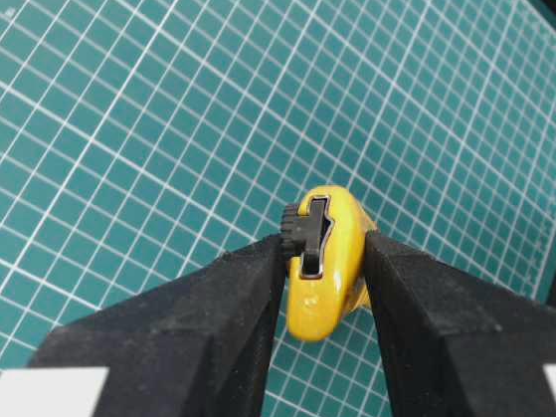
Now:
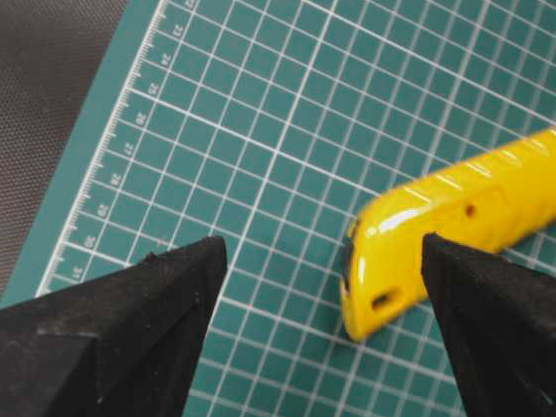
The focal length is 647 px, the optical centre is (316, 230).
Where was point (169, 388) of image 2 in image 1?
on the gripper
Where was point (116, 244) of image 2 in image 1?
out of view
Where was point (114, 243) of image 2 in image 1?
out of view
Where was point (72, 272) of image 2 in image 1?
out of view
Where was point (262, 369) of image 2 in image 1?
out of view
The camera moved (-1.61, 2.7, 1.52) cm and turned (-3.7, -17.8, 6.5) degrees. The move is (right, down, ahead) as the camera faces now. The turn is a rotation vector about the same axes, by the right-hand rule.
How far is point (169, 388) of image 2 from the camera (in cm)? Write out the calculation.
Same point in image 1: it moves with the camera, so can't triangulate
Depth ≈ 12.9 cm
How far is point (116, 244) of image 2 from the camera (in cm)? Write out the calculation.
Same point in image 1: out of view, so can't triangulate
Depth ≈ 21.1 cm
